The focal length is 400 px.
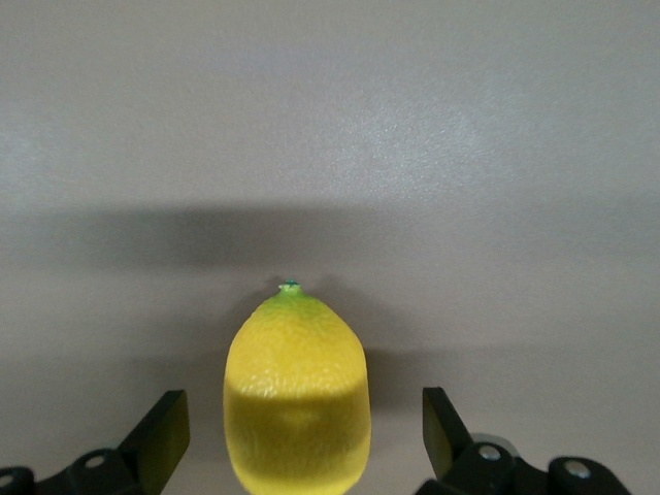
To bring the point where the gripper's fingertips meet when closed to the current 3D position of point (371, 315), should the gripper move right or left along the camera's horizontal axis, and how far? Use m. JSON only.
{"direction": "right", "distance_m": 0.029}

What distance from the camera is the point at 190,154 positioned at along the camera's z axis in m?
0.179

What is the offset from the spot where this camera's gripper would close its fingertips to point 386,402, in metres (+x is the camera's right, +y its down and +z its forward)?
(0.037, 0.016, 0.032)

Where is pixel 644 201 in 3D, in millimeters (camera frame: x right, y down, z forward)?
(144, -22, 182)

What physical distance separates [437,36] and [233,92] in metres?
0.092

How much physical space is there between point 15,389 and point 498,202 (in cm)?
25.0

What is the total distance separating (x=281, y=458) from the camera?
135 millimetres

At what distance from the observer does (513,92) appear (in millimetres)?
175

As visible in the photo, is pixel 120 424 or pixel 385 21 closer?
pixel 385 21

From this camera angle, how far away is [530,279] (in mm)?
187

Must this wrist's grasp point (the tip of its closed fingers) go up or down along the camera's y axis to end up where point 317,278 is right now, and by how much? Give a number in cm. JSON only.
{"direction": "up", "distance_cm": 4.6}

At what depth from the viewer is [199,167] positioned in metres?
0.180

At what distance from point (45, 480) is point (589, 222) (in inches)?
8.74

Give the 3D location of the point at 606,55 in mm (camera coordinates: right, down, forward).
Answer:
(120, -85, 173)

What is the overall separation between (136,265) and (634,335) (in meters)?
0.241

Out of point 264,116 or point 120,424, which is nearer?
point 264,116

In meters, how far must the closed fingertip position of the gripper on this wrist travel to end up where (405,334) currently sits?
0.057

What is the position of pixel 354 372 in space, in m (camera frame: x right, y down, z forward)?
(0.008, 0.047, 0.151)

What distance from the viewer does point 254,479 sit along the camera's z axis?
13.8 cm

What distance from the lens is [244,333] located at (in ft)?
0.510

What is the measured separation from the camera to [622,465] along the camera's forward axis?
0.202 m

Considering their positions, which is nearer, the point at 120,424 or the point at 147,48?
the point at 147,48

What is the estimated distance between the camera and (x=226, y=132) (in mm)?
178

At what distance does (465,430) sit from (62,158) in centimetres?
19.7
